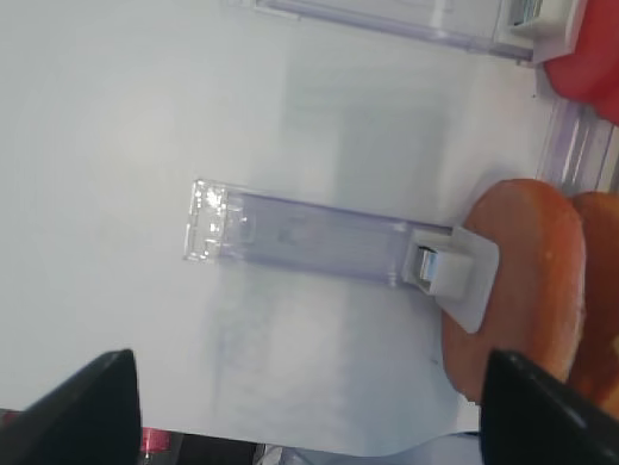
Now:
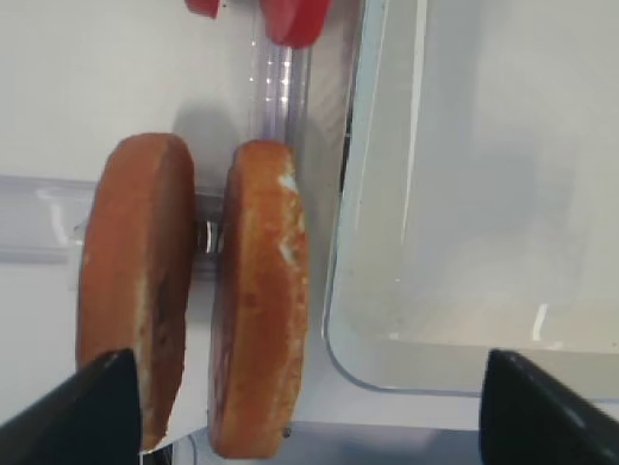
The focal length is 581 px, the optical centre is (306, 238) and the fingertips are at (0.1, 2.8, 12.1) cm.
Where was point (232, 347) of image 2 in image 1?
out of view
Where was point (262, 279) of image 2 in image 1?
out of view
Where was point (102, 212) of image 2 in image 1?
[549, 223]
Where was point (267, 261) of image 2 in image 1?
out of view
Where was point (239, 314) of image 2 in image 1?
out of view
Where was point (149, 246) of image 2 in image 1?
[586, 248]
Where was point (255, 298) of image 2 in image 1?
out of view
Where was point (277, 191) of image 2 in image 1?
out of view
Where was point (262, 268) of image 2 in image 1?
out of view
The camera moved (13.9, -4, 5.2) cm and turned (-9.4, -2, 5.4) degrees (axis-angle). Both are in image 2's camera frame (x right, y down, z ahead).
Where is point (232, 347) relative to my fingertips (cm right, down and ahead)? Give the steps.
Match in image 1: out of view, so can't triangulate
Depth by eye ≈ 14.4 cm
Right of the camera = (x − centre x) × depth / focal length = (232 − 306) × 14.4 / 581 = -1.8 cm
Down from the camera = (y − centre y) × depth / focal length = (347 − 238) × 14.4 / 581 = 2.7 cm
From the fingertips = (right, down, depth) − fingertips = (-1.8, 2.7, 14.4) − (0.1, 2.8, 12.1) = (-1.9, -0.1, 2.3) cm
Would closing now pinch that exact spot? no
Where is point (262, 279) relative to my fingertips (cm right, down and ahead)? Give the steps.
Match in image 1: out of view, so can't triangulate
Depth by eye ≈ 14.4 cm
Right of the camera = (x − centre x) × depth / focal length = (262 − 306) × 14.4 / 581 = -1.1 cm
Down from the camera = (y − centre y) × depth / focal length = (279 − 238) × 14.4 / 581 = 1.0 cm
From the fingertips = (right, down, depth) − fingertips = (-1.1, 1.0, 14.4) − (0.1, 2.8, 12.1) = (-1.2, -1.8, 2.3) cm
Would closing now pinch that exact spot? no
